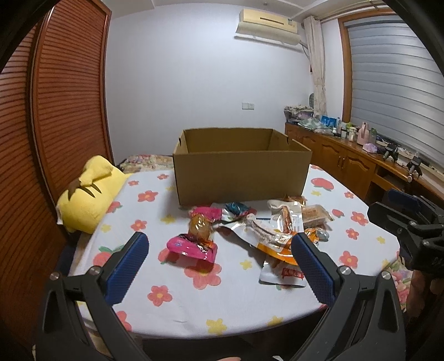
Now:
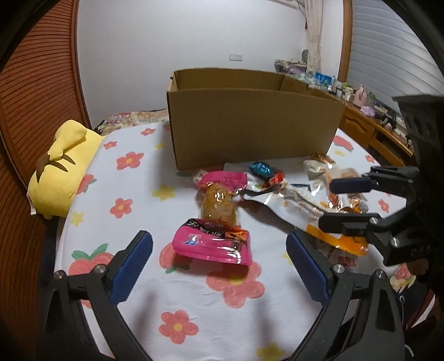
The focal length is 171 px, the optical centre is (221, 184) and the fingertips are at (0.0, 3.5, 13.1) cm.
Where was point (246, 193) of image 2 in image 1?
[221, 222]
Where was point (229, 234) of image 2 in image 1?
[202, 243]
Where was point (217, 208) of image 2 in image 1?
[197, 228]
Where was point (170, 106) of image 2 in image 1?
[175, 164]
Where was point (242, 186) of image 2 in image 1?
[217, 217]
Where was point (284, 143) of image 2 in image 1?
[259, 189]
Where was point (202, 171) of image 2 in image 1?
[194, 206]
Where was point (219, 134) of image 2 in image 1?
[207, 183]
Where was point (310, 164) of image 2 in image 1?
[273, 202]
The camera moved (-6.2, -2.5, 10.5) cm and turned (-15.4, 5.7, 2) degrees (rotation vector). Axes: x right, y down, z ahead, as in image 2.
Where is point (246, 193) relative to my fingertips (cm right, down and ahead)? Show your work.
Match in image 1: (221, 222)
Lens distortion: small
Corrected for the turn = (221, 222) rotated by (15.4, -5.7, -2) degrees = (205, 176)
Parallax in x = 205 - 246 = -41 px
Pixels from centre = 205 - 221 = -16 px
Depth = (focal length · move right - pixels from centre · move ahead) / parallax = (171 · (-6.2) - (-16) · 10.5) / (-41) = (-1060.2 - (-168)) / (-41) = -892.2 / (-41) = 21.8 cm
Right of the camera = (x - centre x) · depth / focal length = (246 - 221) · 21.8 / 171 = 3.2 cm
Down from the camera = (y - centre y) · depth / focal length = (193 - 184) · 21.8 / 171 = 1.1 cm
Offset = (right, down, depth) - fingertips = (3.2, 1.1, 21.8) - (0.0, 3.5, 13.1) = (3.2, -2.4, 8.7) cm
Is that point where the fingertips would close? no
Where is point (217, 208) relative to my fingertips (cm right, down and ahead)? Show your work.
Match in image 1: (197, 228)
Lens distortion: small
Corrected for the turn = (197, 228) rotated by (15.4, -5.7, -2) degrees = (181, 183)
Parallax in x = 181 - 217 = -36 px
Pixels from centre = 181 - 221 = -40 px
Depth = (focal length · move right - pixels from centre · move ahead) / parallax = (171 · (-6.2) - (-40) · 10.5) / (-36) = (-1060.2 - (-420)) / (-36) = -640.2 / (-36) = 17.8 cm
Right of the camera = (x - centre x) · depth / focal length = (217 - 221) · 17.8 / 171 = -0.4 cm
Down from the camera = (y - centre y) · depth / focal length = (208 - 184) · 17.8 / 171 = 2.5 cm
Offset = (right, down, depth) - fingertips = (-0.4, 2.5, 17.8) - (0.0, 3.5, 13.1) = (-0.4, -1.0, 4.7) cm
Is that point where the fingertips would close? no
